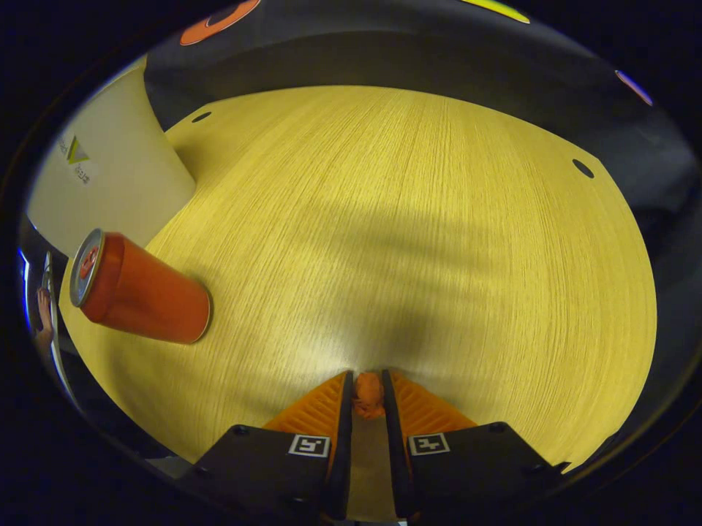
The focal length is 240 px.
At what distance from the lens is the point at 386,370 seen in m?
0.138

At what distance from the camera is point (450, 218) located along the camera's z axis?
0.193 m

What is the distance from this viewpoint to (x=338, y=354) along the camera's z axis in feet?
0.492

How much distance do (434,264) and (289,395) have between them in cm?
15.8

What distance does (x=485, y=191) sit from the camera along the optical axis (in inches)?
8.16

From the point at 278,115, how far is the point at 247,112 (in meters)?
0.108

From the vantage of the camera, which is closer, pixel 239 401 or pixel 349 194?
pixel 239 401

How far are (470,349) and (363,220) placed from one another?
0.145 m

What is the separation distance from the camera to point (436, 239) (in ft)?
0.605

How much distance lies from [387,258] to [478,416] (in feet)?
0.524

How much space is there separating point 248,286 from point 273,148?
0.693 ft

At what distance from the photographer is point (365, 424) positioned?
0.409 feet

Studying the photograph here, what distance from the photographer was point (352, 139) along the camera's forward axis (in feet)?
0.847

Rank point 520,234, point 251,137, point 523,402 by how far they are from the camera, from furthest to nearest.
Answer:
point 251,137
point 520,234
point 523,402

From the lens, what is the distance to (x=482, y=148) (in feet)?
0.802

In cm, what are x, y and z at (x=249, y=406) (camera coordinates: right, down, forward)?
(-8.0, 12.2, 13.4)

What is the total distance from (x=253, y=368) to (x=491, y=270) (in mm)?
207

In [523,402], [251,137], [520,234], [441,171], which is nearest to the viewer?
[523,402]

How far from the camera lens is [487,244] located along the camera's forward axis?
0.179m

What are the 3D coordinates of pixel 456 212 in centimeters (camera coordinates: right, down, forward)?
(9.7, -5.4, 19.6)

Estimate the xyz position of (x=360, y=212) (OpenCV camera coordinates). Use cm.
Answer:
(0.8, -5.1, 20.2)

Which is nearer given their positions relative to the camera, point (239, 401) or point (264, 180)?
point (239, 401)

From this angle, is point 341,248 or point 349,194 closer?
point 341,248
